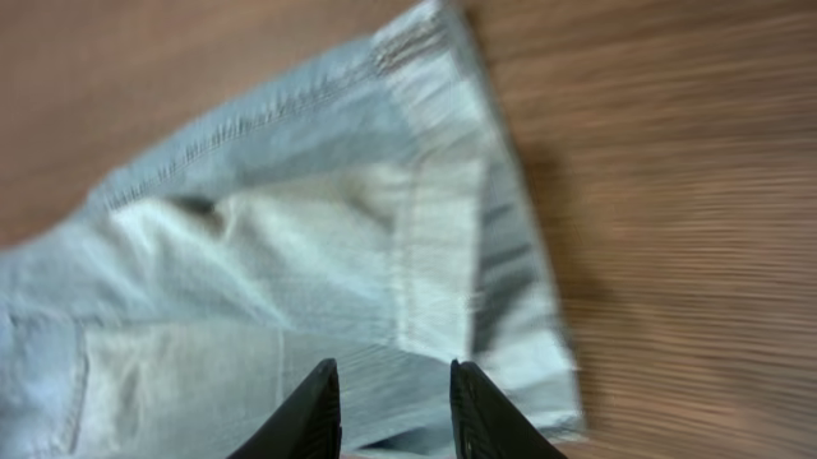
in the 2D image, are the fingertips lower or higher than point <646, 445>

higher

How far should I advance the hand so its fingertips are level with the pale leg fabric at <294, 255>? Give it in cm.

approximately 12.0 cm

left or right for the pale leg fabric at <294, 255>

left

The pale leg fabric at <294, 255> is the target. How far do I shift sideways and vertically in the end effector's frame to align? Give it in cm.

5.9 cm left, 3.2 cm down

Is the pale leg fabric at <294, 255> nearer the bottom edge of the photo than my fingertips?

no

